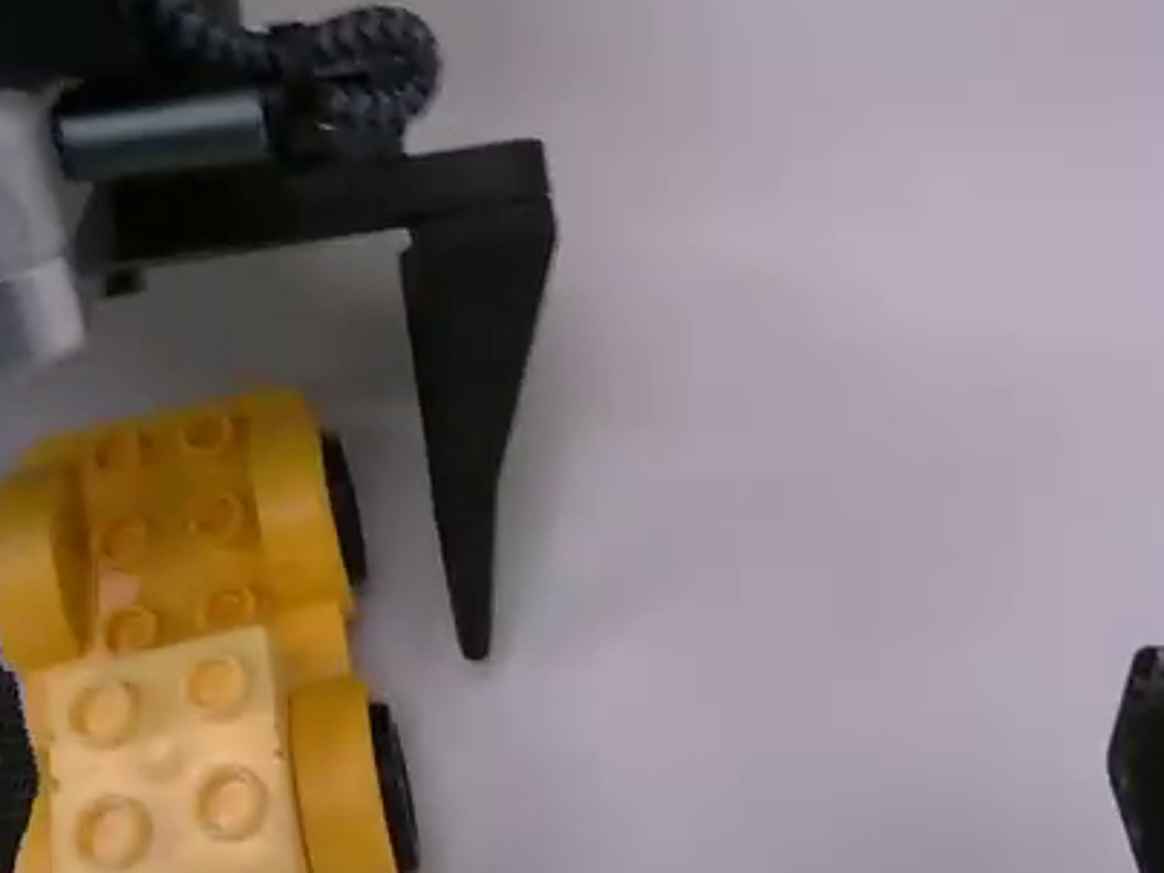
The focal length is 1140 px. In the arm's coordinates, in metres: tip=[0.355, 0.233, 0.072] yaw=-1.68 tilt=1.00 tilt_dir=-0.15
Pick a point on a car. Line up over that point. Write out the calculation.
Car: pixel (188, 528)
Where the gripper would land: (534, 851)
Error right in the picture ≈ -0.060 m
Error up in the picture ≈ 0.048 m
Picture right, in the arm's axes = (cos(yaw), sin(yaw)) = (cos(-1.68), sin(-1.68)) = (-0.109, -0.994)
Picture up, in the arm's axes = (-sin(yaw), cos(yaw)) = (0.994, -0.109)
Move = error right × picture right + error up × picture up = -0.060 × (-0.109, -0.994) + 0.048 × (0.994, -0.109) = (0.054, 0.054) m
New position = tip + move = (0.355, 0.233) + (0.054, 0.054) = (0.409, 0.287) m
Distance to move = √(0.054² + 0.054²) = 0.076 m
Lined up already (within 0.02 m)? 0.076 ≥ 0.02, so no
